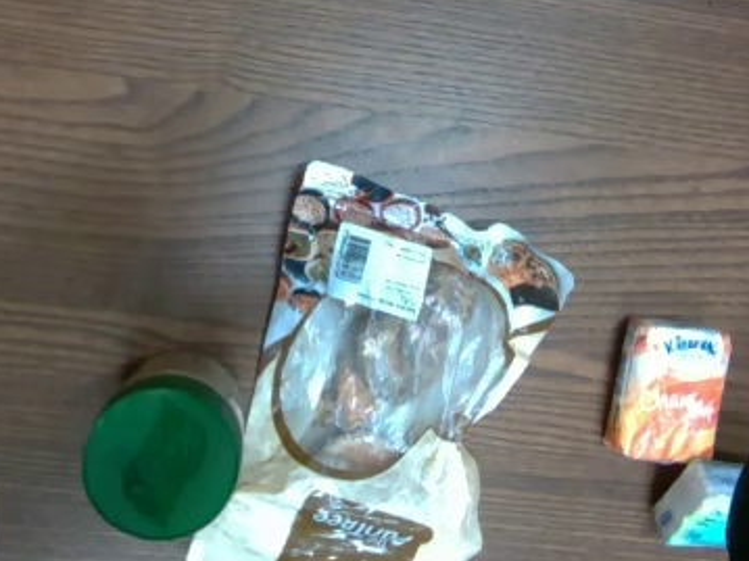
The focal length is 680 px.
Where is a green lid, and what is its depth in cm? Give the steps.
Location: (165, 436)
Opposite edges: (127, 530), (201, 382)
Size in the image = sqrt((201 - 127)^2 + (530 - 382)^2) = 165 px
True size: about 6.7 cm
Depth = focal length * true size / size in the image = 680 * 6.7 / 165 = 27.6 cm
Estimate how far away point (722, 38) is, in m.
0.390
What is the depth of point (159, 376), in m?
0.309
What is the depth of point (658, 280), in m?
0.391
